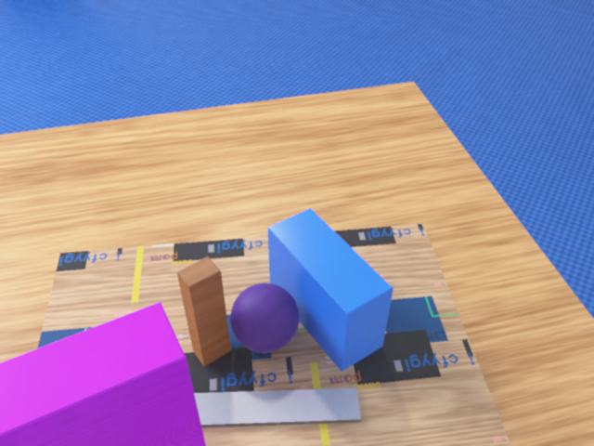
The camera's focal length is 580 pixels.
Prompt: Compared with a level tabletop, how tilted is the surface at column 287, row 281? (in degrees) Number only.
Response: 90

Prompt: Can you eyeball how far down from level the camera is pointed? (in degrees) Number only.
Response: 44

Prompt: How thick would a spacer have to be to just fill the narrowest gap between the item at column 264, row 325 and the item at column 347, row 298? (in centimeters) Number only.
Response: 0.5

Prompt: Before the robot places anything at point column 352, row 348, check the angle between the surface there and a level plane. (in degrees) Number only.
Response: 90

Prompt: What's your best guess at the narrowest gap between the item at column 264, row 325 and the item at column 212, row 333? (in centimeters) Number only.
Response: 0.3

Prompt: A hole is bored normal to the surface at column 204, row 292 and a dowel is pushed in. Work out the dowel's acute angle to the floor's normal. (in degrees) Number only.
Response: 90

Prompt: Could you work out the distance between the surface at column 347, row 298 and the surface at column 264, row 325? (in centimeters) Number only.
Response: 7.0

